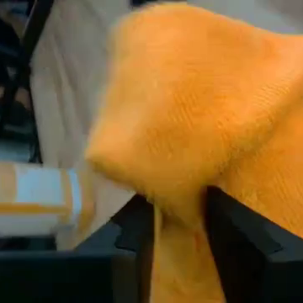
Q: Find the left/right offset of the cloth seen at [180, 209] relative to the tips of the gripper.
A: 4 millimetres left
